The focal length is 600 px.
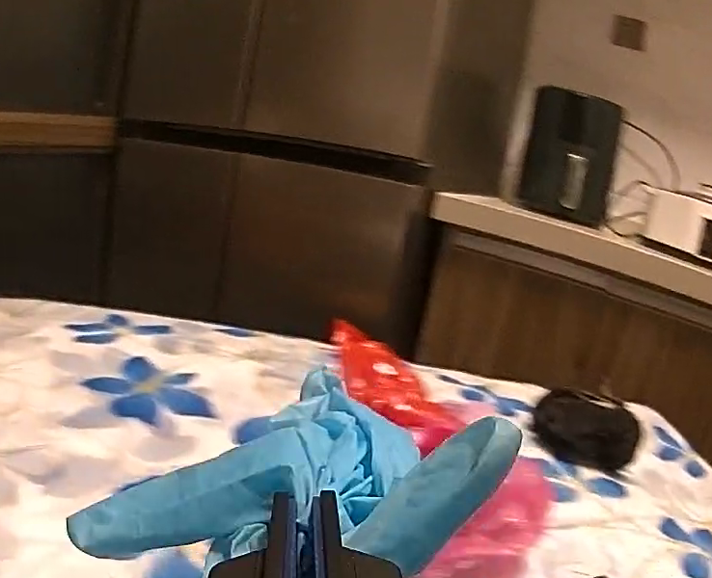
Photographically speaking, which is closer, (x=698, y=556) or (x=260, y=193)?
(x=698, y=556)

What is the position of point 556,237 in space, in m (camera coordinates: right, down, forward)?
(0.348, -0.096, 0.983)

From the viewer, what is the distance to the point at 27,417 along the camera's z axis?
32.3 centimetres

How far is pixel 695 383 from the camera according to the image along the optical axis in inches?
35.85

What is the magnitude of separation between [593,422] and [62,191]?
3.917 ft

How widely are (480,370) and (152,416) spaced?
0.809 m

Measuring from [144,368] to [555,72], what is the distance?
138.9 cm

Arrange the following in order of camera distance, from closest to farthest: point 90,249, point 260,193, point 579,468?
1. point 579,468
2. point 260,193
3. point 90,249

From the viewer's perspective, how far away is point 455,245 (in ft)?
3.527

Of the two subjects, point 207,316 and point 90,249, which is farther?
point 90,249

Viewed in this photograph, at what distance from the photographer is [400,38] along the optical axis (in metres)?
0.923

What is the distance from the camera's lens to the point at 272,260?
1.089m

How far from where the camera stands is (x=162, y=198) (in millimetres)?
1183

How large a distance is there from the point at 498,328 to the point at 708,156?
2.689 feet

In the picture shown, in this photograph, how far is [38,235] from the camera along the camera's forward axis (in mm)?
1173

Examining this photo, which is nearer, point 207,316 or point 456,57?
point 456,57

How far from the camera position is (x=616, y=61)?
4.517 ft

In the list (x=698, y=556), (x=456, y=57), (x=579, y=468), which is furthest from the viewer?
(x=456, y=57)

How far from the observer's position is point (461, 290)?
1.083 meters

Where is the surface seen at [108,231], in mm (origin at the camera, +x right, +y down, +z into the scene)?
(-568, -145, 1277)

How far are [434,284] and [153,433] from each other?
811 mm

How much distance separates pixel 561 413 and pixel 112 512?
15.41 inches

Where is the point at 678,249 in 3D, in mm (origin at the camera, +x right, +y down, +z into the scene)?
(680, -101, 1107)
